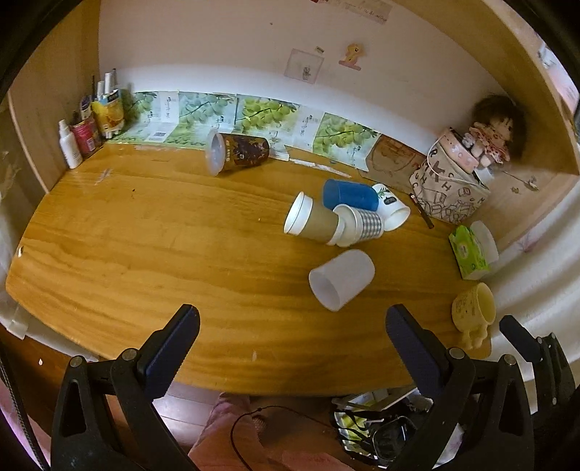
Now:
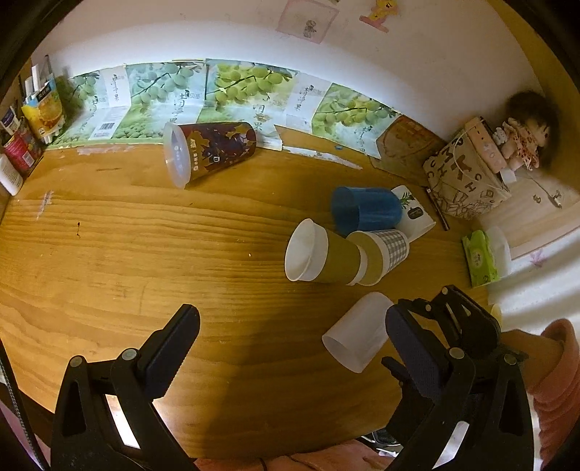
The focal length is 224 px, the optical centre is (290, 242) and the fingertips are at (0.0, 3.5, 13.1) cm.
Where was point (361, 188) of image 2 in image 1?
[344, 181]
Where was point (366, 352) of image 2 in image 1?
[342, 288]
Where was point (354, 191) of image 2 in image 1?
[338, 182]
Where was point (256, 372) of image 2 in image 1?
[254, 301]
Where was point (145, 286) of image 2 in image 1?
[179, 231]
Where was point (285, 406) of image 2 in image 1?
[275, 338]
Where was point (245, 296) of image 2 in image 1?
[252, 244]
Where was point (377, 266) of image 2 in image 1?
[352, 231]
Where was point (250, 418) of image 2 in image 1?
[243, 343]
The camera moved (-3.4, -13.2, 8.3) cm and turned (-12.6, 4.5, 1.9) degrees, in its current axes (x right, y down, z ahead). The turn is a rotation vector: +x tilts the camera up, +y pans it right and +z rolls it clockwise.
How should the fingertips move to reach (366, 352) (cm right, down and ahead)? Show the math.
Match in image 1: (342, 288)
Lens distortion: too large to triangulate
Depth ≈ 21.9 cm
Right of the camera ≈ 8.5 cm
Down from the camera ≈ 12.4 cm
Offset = (right, down, depth) - fingertips = (8.5, 12.4, 21.9) - (0.0, 3.5, 13.1) = (8.5, 8.9, 8.8) cm
Would closing now pinch that exact spot? no
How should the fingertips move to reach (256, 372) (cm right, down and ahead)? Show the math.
Match in image 1: (254, 301)
Lens distortion: too large to triangulate
Depth ≈ 22.2 cm
Right of the camera ≈ -3.8 cm
Down from the camera ≈ 14.9 cm
Offset = (right, down, depth) - fingertips = (-3.8, 14.9, 22.2) - (0.0, 3.5, 13.1) = (-3.8, 11.4, 9.1) cm
Would closing now pinch that exact spot? no
